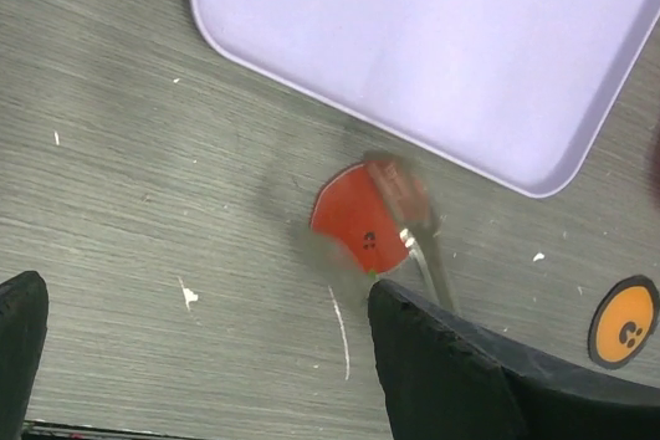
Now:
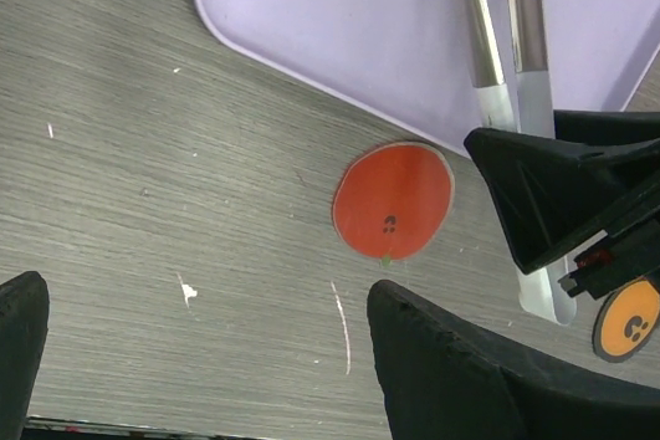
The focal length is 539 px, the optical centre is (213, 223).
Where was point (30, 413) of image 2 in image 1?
[33, 416]
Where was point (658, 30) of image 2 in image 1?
[634, 42]
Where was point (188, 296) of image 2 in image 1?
[189, 300]
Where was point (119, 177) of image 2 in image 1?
[123, 182]
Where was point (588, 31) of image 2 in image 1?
[568, 43]
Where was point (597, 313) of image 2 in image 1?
[591, 318]
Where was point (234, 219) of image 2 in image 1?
[233, 224]
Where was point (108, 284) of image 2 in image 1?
[112, 287]
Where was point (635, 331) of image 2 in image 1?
[630, 337]
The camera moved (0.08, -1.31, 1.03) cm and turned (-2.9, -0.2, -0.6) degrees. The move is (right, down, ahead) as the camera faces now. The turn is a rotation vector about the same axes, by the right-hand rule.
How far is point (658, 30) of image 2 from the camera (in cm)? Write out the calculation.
Match in image 1: (634, 42)
Lens distortion: too large to triangulate
Depth by eye ≈ 34.7 cm
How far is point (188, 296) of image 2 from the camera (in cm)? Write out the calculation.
Match in image 1: (189, 300)
Lens distortion: small
Without the rotation = (189, 300) rotated by (2.9, 0.2, 0.6) degrees = (190, 272)
Disparity in y = 272 - 296 = -24 px
Pixels from centre = 272 - 223 = 49 px
Depth = (focal length × move down - pixels from centre × move ahead) / disparity = (539 × (-1.31) - 49 × 1.03) / (-24) = (-706.09 - 50.47) / (-24) = -756.56 / (-24) = 31.5 cm
